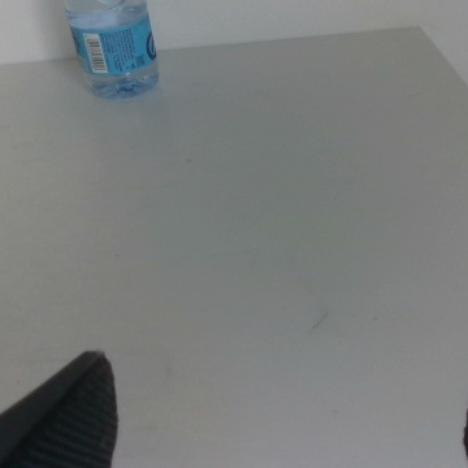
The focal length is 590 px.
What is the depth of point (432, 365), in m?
0.270
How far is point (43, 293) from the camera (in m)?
0.328
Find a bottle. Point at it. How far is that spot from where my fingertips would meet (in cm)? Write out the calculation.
Where the fingertips would meet: at (295, 389), depth ~ 11.9 cm
Bottle: at (108, 21), depth ~ 48.3 cm
Forward = object depth - fingertip depth = 48.3 - 11.9 = 36.4 cm
Right of the fingertips ~ -13.3 cm
Down from the fingertips ~ -20.4 cm
Distance = sqrt(forward**2 + right**2 + down**2) = sqrt(36.4**2 + (-13.3)**2 + (-20.4)**2) = 43.8 cm
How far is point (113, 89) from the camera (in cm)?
51.6
